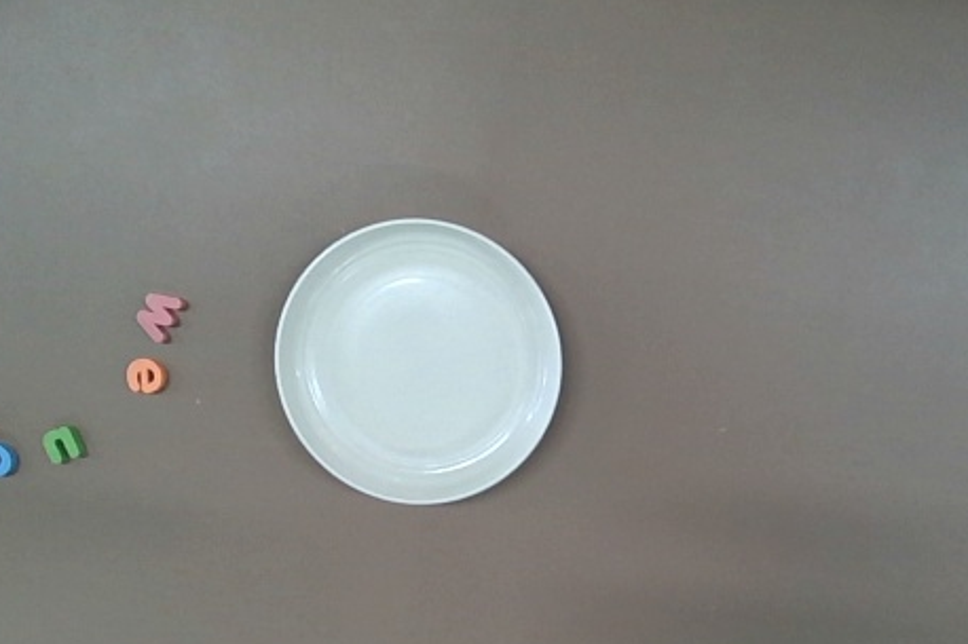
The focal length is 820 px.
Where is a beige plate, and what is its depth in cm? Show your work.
Position in the image: (419, 360)
Edges: (275, 363), (563, 363)
Apparent size = 563 - 275 = 288 px
Physical size ≈ 20.1 cm
Depth = focal length · physical size / apparent size = 820 · 20.1 / 288 = 57.2 cm
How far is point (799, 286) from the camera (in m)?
0.581
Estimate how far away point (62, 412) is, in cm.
60.1
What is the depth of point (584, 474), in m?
0.608
